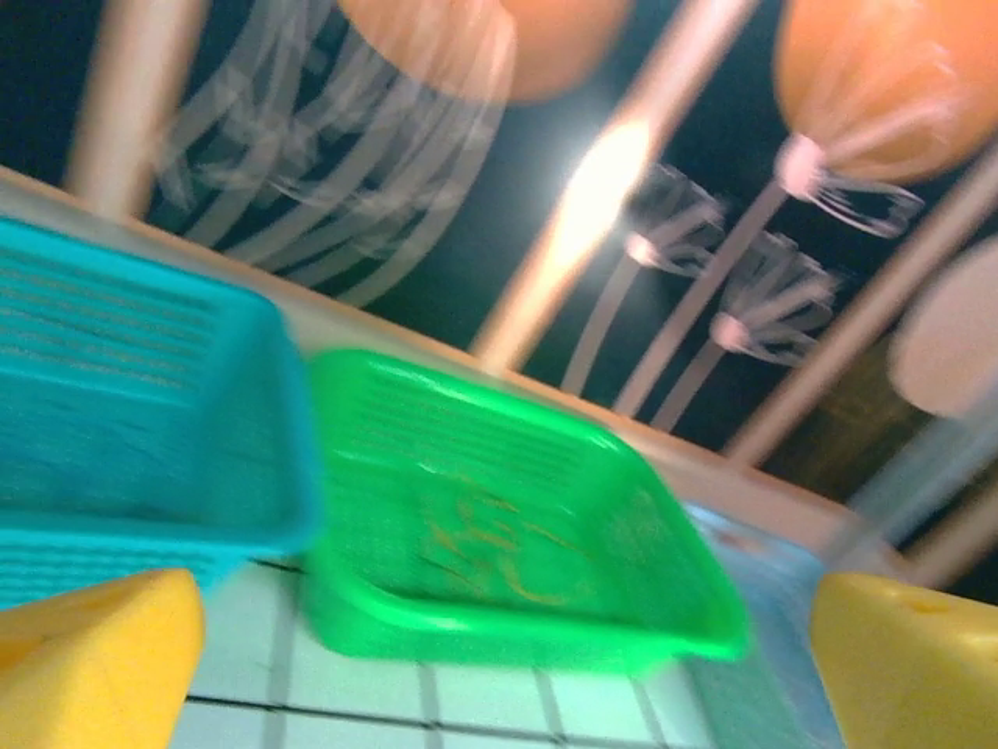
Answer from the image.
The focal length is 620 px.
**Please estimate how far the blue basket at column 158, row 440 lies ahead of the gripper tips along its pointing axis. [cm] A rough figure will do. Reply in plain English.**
The blue basket at column 158, row 440: 32 cm.

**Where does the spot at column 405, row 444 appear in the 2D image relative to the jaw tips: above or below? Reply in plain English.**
The spot at column 405, row 444 appears above the jaw tips in the 2D image.

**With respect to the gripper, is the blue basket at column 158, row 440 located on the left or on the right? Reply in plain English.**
Pretty sure it's left.

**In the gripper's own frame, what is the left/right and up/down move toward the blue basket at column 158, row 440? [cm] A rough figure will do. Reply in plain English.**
Go 25 cm left and 17 cm down.

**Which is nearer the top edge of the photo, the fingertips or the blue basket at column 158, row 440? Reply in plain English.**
The blue basket at column 158, row 440 is nearer the top of the photo than the fingertips.

